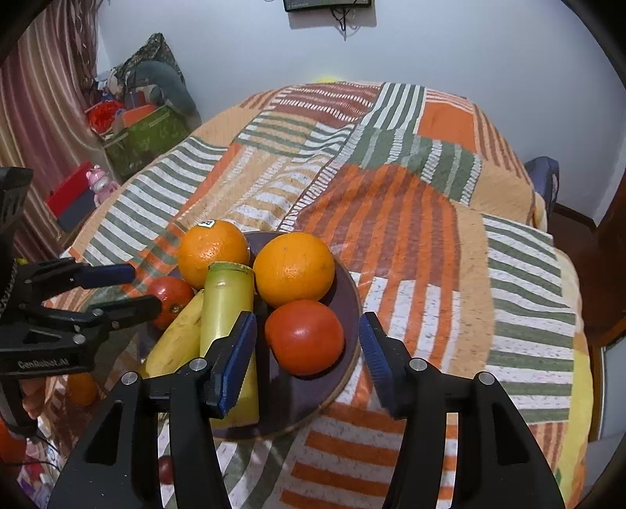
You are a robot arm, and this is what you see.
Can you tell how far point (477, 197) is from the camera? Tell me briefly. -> Close to 28.0 cm.
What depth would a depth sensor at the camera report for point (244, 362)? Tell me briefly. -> Maybe 9.1 cm.
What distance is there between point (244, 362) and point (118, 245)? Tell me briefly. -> approx 32.7 cm
